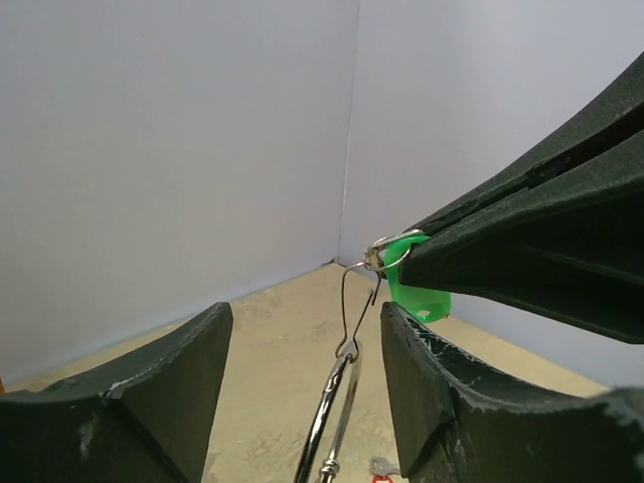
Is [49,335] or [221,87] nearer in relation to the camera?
[49,335]

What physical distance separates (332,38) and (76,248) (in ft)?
1.934

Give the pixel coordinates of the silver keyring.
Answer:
[334, 423]

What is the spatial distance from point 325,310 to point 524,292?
61.6 cm

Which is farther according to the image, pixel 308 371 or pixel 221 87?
pixel 221 87

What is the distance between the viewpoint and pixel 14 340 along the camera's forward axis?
1.733 feet

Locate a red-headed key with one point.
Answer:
[380,471]

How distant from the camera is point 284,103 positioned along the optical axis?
72.8 cm

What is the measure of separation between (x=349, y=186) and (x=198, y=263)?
0.391 metres

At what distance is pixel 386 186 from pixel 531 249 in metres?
0.737

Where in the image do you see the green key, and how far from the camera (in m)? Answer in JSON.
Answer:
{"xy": [417, 292], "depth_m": 0.145}

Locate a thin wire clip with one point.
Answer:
[354, 302]

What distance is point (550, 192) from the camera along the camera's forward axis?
0.105 metres

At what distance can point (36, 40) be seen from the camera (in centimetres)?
45.4

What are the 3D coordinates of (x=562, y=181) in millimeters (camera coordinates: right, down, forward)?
(64, -17, 105)

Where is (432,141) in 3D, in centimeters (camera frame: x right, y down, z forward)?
(19.9, -19.7, 74.1)

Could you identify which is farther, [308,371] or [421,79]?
[421,79]

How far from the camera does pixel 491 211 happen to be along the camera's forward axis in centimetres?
11.8

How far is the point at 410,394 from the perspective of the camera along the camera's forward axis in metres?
0.094

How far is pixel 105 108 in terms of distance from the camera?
0.524 m

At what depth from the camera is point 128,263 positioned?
0.610 meters
